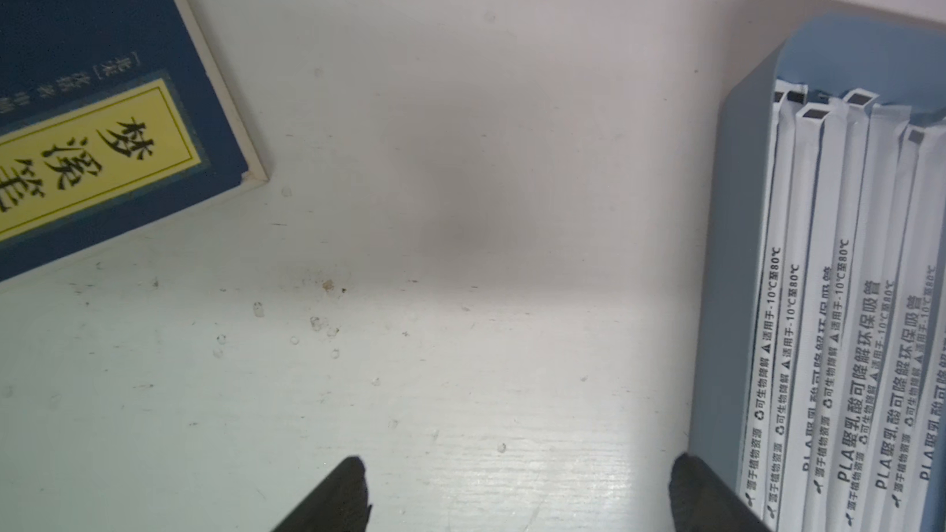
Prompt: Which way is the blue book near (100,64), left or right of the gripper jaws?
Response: Left.

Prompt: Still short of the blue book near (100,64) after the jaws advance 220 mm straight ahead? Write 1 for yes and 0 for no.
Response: 0

